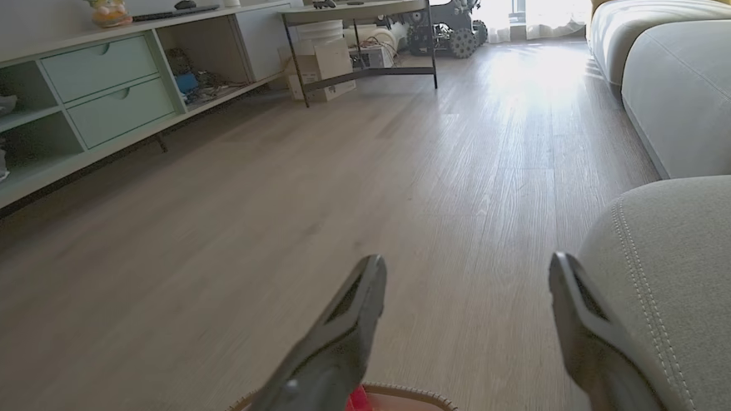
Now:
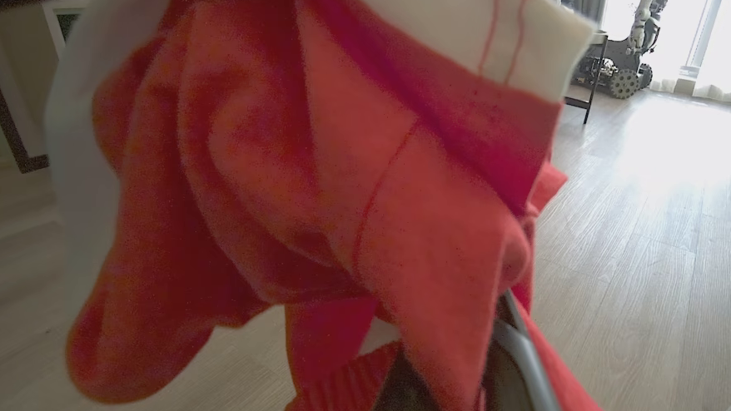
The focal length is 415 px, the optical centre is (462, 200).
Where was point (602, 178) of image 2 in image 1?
[463, 130]
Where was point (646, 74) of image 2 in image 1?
[481, 29]
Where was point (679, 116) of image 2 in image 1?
[520, 59]
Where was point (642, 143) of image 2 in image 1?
[493, 91]
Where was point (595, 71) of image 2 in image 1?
[434, 38]
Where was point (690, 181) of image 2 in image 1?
[539, 110]
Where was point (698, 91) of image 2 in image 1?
[530, 33]
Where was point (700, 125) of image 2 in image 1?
[539, 61]
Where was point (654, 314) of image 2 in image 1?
[529, 226]
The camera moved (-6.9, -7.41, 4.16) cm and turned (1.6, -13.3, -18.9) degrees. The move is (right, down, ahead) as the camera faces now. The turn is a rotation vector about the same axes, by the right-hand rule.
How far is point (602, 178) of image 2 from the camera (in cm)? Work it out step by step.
In image 1: (463, 130)
Lens distortion: small
Without the rotation = (463, 130) rotated by (-1.6, 13.3, 18.9) degrees = (581, 160)
Parallax in x = 581 - 602 = -21 px
Pixels from centre = 581 - 462 = 119 px
Depth = (focal length × move right - pixels from centre × move ahead) / parallax = (415 × (-6.9) - 119 × 4.16) / (-21) = (-2863.5 - 495.04) / (-21) = -3358.54 / (-21) = 159.9 cm
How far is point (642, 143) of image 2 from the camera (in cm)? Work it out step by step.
In image 1: (493, 91)
Lens distortion: small
Without the rotation = (493, 91) rotated by (-1.6, 13.3, 18.9) degrees = (625, 130)
Parallax in x = 625 - 642 = -17 px
Pixels from centre = 625 - 462 = 163 px
Depth = (focal length × move right - pixels from centre × move ahead) / parallax = (415 × (-6.9) - 163 × 4.16) / (-17) = (-2863.5 - 678.08) / (-17) = -3541.58 / (-17) = 208.3 cm
